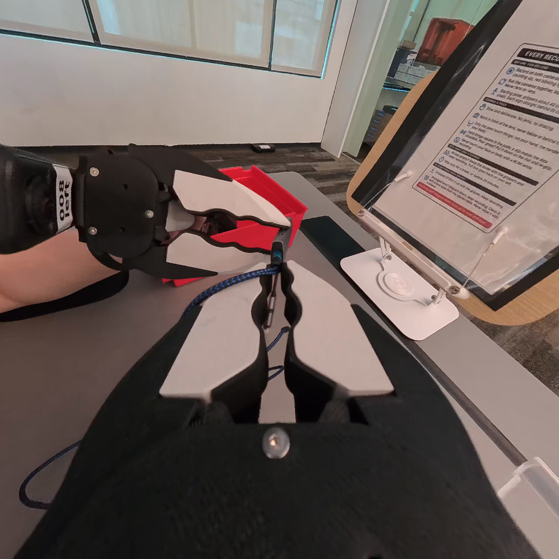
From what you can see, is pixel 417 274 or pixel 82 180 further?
pixel 417 274

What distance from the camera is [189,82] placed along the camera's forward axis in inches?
88.16

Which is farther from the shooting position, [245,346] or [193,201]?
[193,201]

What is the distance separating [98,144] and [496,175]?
117.56 inches

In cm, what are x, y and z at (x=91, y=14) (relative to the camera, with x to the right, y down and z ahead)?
(-140.1, -197.5, 175.1)

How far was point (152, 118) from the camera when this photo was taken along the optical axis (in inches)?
89.70

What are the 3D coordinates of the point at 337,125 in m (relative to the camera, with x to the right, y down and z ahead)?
(0.759, -2.020, 3.079)

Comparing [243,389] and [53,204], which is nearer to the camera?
[243,389]

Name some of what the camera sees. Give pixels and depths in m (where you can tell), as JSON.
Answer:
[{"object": "braided dark blue cable", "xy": [230, 284]}, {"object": "grey table", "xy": [90, 348], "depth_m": 0.327}]

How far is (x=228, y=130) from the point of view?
2.684 metres

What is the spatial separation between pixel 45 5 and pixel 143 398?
294.5cm

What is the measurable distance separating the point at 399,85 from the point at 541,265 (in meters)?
3.885

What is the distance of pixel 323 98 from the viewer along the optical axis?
297.5cm

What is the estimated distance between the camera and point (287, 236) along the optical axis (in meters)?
0.193

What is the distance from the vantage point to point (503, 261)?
0.292m

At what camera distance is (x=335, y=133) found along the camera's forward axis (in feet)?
10.303

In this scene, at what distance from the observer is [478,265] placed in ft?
1.012
